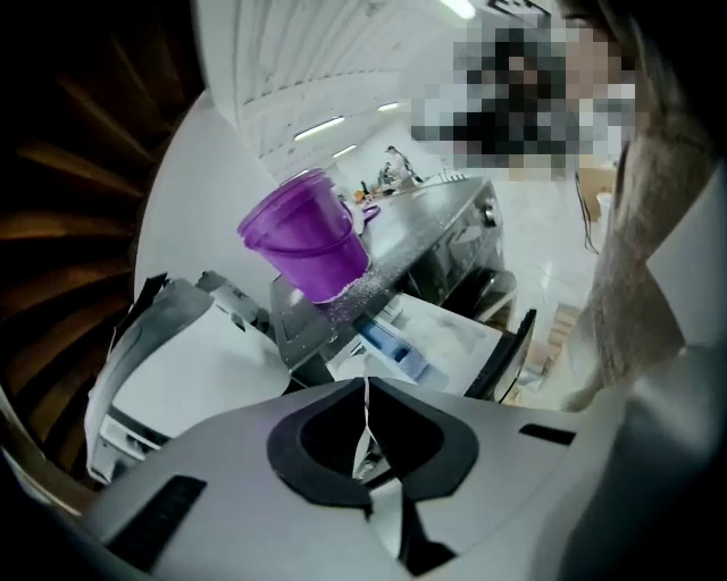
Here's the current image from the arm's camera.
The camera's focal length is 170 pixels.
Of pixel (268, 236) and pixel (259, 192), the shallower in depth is pixel (268, 236).
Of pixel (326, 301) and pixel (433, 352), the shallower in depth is pixel (433, 352).
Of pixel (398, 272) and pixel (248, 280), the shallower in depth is pixel (398, 272).
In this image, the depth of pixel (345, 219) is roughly 24.3 cm.
